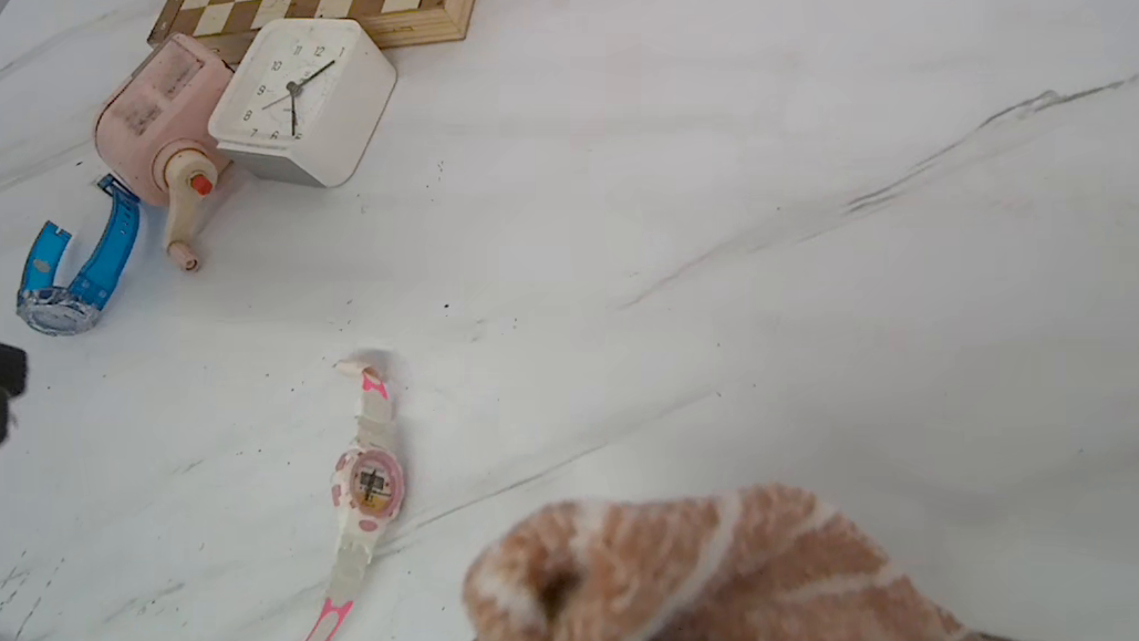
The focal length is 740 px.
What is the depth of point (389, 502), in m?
0.32
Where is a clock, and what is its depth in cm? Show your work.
Location: (293, 119)
Opposite edges: (264, 176), (349, 21)
Apparent span = sqrt((349 - 264)^2 + (176 - 21)^2) = 177 px
Actual span ≈ 9.7 cm
Distance = focal length * actual span / apparent span = 740 * 9.7 / 177 = 40.6 cm
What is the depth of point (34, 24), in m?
0.66
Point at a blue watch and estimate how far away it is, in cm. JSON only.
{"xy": [49, 308], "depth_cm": 43.0}
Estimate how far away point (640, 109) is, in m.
0.38
